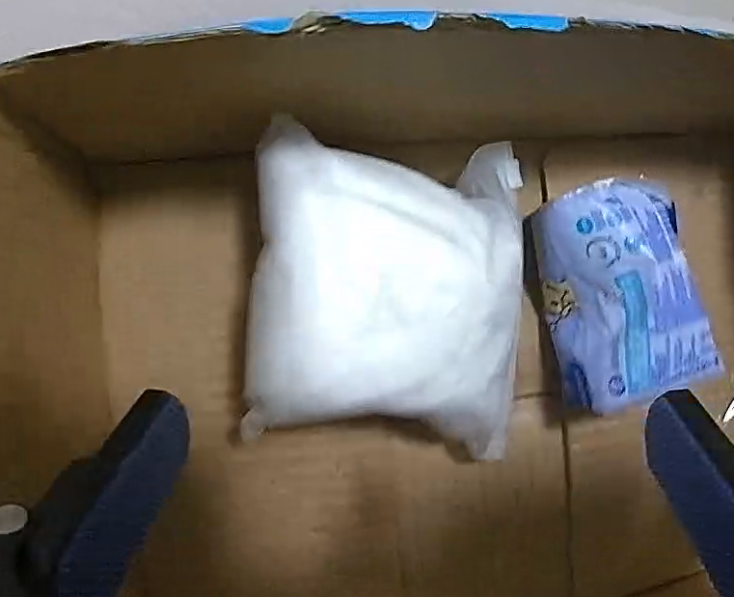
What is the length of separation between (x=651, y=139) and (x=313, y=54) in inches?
7.55

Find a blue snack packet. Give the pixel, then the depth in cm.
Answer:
[633,304], 22.1 cm

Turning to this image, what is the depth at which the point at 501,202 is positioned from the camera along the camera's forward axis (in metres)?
0.212

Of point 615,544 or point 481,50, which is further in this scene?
point 615,544

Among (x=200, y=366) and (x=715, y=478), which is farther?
(x=200, y=366)

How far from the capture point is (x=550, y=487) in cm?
25.9

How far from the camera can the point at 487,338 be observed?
0.664 feet

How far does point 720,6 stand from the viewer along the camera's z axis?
110.9 cm

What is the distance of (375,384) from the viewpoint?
7.68 inches

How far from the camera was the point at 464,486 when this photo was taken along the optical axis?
255 mm

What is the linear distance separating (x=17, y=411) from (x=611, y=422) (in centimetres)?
24.6

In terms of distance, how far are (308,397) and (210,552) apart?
0.108m

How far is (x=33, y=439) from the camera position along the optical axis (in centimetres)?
17.1

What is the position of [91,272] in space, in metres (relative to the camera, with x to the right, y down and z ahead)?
(-0.115, -0.008, 0.229)

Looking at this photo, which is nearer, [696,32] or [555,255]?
[696,32]

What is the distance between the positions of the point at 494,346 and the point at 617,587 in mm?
166

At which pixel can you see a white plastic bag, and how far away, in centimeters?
(377, 294), 19.5 centimeters

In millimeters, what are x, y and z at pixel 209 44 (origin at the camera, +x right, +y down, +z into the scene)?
(-43, -66, 143)

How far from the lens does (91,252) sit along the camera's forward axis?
22.8 cm

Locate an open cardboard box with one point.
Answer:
(25, 246)
